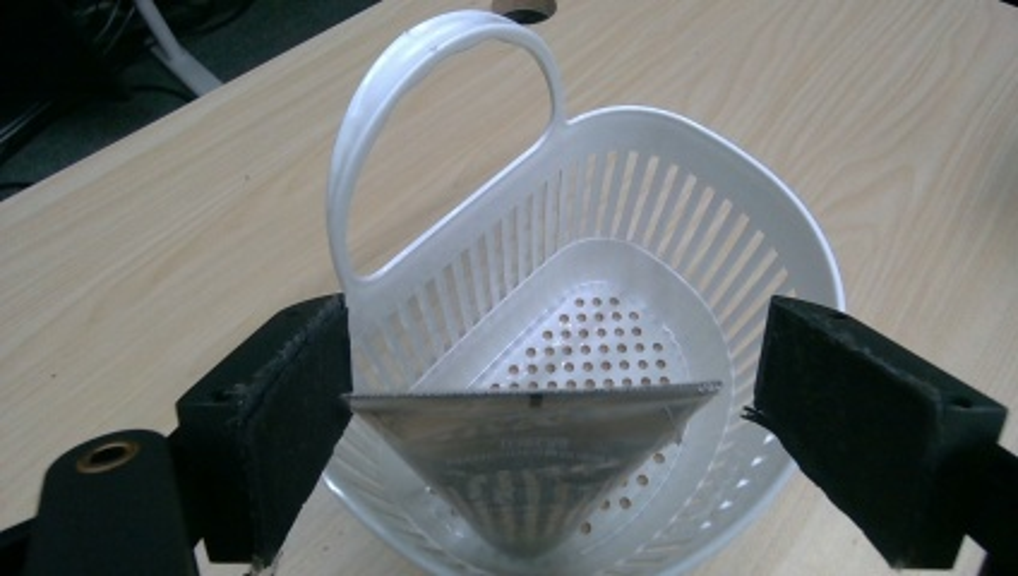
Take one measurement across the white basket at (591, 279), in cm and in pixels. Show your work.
Real size ≈ 13.7 cm
Edge pixels: (347, 290), (842, 298)
Size in pixels = √((842 - 347)² + (298 - 290)²) = 495 px
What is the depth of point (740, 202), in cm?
18.0
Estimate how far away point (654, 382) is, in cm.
23.4
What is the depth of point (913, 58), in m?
0.357
